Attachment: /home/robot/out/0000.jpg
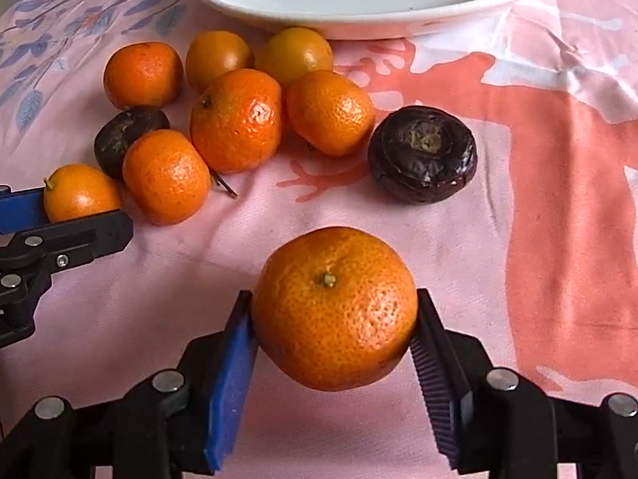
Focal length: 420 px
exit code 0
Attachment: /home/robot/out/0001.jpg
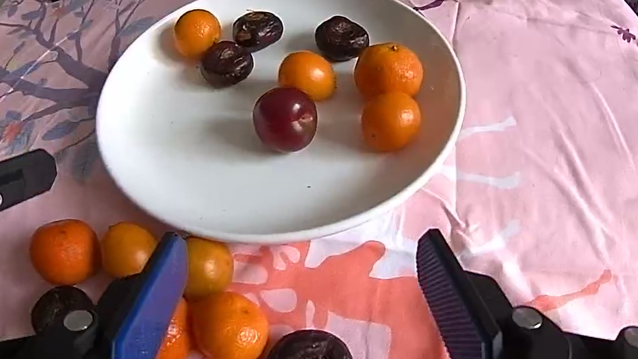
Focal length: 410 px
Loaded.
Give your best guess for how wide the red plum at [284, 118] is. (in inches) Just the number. 1.6
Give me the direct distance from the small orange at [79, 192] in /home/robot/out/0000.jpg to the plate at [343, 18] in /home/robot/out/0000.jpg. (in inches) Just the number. 5.4
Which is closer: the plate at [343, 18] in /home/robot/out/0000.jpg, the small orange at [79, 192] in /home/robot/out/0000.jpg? small orange
